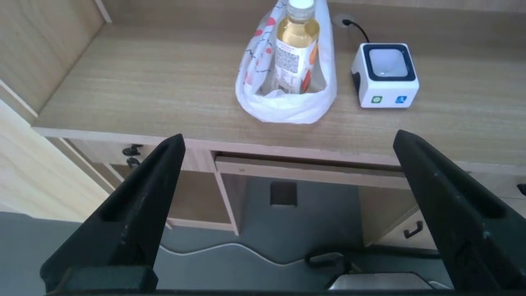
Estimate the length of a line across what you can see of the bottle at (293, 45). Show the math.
True span ≈ 6.5 cm
Edges: (276, 44), (316, 48)
Span in pixels = √((316 − 276)² + (48 − 44)²) = 40 px
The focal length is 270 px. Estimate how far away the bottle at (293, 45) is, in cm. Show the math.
Distance = focal length × true span / span in pixels = 270 × 6.5 / 40 = 43.9 cm
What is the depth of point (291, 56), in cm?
43.8
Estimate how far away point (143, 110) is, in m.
0.510
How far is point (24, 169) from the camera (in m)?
0.689
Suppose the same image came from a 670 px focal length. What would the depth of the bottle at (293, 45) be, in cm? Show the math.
Distance = focal length × true span / span in pixels = 670 × 6.5 / 40 = 108.9 cm
